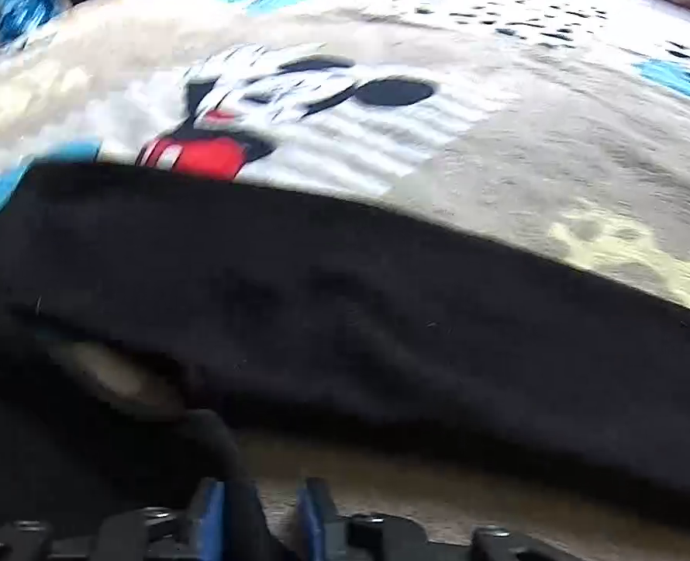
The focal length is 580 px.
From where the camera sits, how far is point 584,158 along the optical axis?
0.328 m

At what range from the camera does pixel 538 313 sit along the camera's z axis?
217 mm

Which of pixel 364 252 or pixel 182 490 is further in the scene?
pixel 364 252

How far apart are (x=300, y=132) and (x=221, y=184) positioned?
0.276 ft

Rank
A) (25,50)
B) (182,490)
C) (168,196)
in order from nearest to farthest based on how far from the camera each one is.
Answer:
(182,490) → (168,196) → (25,50)

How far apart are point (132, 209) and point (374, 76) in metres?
0.241

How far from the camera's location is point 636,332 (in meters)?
0.208

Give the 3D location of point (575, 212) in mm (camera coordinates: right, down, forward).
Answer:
(120, -37, 284)

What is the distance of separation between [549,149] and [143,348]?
0.263 m

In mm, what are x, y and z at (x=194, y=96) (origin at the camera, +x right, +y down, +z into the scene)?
(-114, -147, 431)

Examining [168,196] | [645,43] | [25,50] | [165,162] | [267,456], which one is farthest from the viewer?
[25,50]

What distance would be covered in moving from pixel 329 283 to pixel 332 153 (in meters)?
0.127

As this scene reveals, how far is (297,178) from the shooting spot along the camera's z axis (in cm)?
31.2

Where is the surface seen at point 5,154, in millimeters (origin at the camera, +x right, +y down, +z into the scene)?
(-259, -106, 390)

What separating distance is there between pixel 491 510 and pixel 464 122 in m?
0.268

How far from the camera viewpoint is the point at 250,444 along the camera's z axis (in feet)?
0.597

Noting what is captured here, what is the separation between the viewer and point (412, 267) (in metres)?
0.239

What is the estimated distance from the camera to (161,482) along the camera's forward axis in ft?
0.476

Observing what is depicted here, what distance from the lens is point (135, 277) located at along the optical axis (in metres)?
0.239

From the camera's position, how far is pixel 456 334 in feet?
0.684

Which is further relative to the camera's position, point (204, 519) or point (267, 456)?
point (267, 456)

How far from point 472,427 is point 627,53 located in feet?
1.686

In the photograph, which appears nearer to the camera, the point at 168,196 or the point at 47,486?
the point at 47,486
